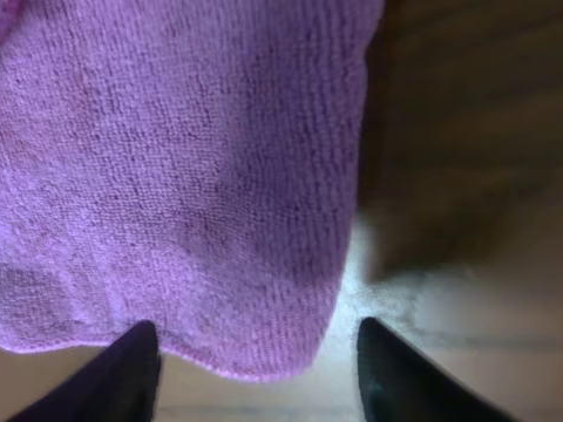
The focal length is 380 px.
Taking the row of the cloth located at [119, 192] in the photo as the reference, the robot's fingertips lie below it.
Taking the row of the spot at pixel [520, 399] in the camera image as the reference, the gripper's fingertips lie above it.
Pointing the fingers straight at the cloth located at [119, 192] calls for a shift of 4.0 centimetres left and 2.9 centimetres up.
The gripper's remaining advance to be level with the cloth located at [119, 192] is 3.3 centimetres.
